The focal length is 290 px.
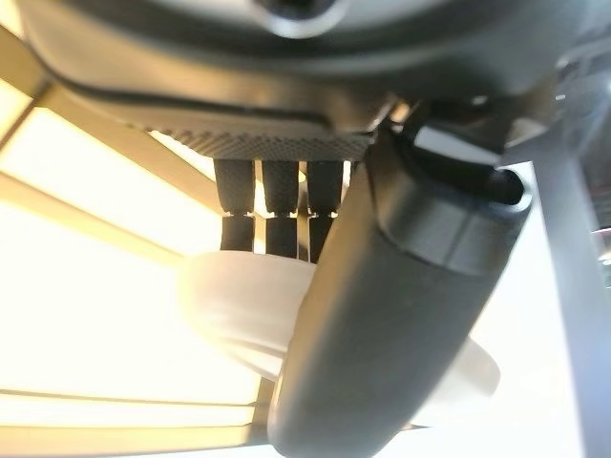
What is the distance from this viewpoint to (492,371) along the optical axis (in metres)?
0.112

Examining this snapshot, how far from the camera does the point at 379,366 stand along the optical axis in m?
0.072

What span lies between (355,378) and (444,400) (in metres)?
0.051

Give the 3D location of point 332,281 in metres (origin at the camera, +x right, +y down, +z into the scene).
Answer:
(0.004, 0.009, 0.067)

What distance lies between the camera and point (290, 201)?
13.9 centimetres

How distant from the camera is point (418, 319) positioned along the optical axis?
6.4 centimetres

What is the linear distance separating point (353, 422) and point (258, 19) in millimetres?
96

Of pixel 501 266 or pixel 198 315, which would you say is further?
pixel 198 315

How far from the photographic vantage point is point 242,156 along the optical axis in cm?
8.5

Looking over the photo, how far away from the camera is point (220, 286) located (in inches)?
4.02

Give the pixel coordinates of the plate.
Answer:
(228, 305)

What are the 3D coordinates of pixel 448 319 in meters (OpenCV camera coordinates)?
(0.029, 0.017, 0.064)

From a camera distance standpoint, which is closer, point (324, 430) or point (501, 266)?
point (501, 266)

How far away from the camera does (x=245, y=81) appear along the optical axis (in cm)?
5.4

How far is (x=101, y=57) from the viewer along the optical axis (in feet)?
0.165

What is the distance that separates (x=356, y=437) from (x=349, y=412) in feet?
0.043

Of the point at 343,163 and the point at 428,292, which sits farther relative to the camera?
the point at 343,163

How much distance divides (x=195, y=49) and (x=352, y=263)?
0.048 metres
